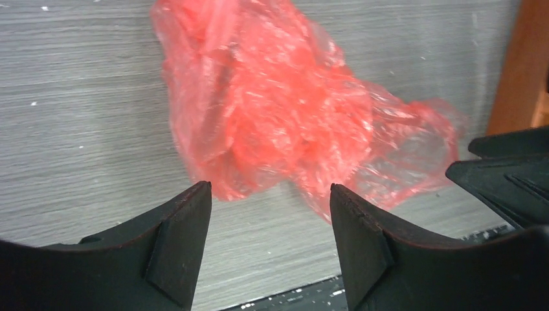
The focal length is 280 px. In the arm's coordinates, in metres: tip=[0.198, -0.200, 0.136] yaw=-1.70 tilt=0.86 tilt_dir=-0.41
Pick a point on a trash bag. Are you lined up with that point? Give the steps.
Trash bag: at (277, 118)
Spot straight below the gripper: (247, 177)
Error right in the image ≈ 0.015 m
Error up in the image ≈ 0.041 m
Image right, in the arm's axes = (cos(yaw), sin(yaw)) = (cos(-1.70), sin(-1.70)) = (-0.129, -0.992)
Image up, in the arm's axes = (-sin(yaw), cos(yaw)) = (0.992, -0.129)
Move = error right × image right + error up × image up = 0.015 × (-0.129, -0.992) + 0.041 × (0.992, -0.129) = (0.039, -0.020) m
Goal = tip + move = (0.198, -0.200) + (0.039, -0.020) = (0.237, -0.220) m
Length of the move = √(0.039² + (-0.020)²) = 0.044 m
Lined up (within 0.02 m)? 0.044 ≥ 0.02, so no
